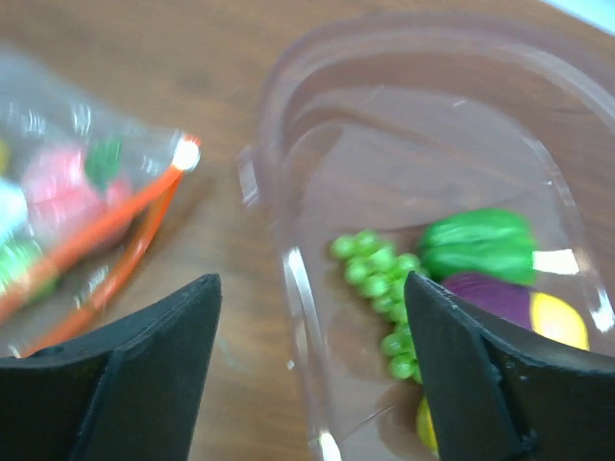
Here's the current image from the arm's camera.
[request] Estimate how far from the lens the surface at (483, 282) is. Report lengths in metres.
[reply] Approx. 0.273 m
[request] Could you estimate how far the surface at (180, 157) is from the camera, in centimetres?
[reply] Approx. 32.8 cm
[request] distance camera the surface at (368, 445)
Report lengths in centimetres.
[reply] Approx. 30.0 cm
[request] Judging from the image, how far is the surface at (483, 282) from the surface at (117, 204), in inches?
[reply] Approx. 11.4 in
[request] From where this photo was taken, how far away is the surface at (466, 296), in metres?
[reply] Approx. 0.267 m
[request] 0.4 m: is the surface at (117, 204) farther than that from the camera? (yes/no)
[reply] No
